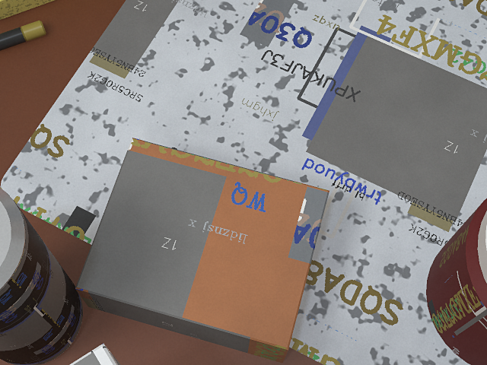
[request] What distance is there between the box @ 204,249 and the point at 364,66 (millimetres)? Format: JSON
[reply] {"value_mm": 166}
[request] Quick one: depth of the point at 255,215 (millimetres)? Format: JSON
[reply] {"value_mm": 384}
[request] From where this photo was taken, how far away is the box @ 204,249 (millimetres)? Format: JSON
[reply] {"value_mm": 377}
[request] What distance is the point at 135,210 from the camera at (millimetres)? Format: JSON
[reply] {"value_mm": 384}
